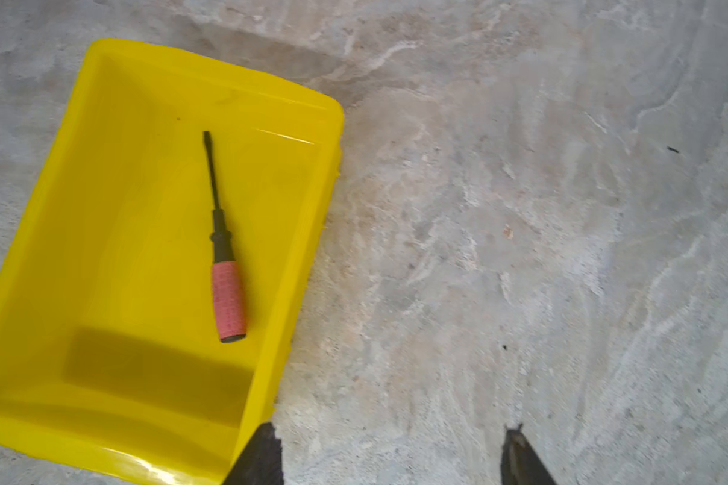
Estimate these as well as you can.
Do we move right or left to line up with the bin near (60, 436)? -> left
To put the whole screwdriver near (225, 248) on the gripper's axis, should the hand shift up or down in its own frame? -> down
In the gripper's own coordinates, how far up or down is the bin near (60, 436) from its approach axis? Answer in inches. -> down: 5.0
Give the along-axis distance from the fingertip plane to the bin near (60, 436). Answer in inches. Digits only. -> 3.9
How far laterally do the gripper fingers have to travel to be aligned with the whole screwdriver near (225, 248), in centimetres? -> left: 14.6
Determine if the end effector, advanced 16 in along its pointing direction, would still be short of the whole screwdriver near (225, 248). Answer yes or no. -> no
